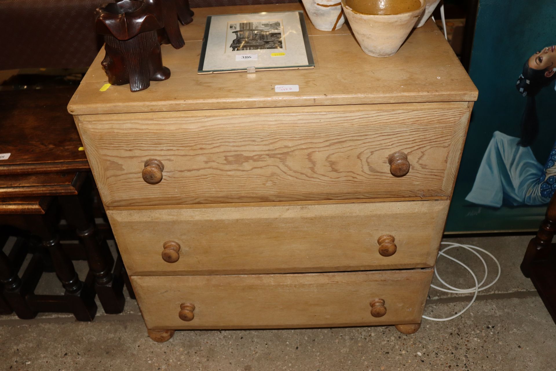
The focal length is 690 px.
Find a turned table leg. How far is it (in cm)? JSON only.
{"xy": [95, 254], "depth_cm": 181.9}
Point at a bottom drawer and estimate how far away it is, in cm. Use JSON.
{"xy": [282, 299], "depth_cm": 171.2}
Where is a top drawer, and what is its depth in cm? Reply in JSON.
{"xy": [274, 153], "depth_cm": 143.3}
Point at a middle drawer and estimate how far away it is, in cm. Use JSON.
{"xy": [279, 237], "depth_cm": 158.3}
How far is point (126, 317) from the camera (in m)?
1.959
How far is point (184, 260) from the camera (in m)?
1.628
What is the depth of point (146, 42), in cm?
140.4
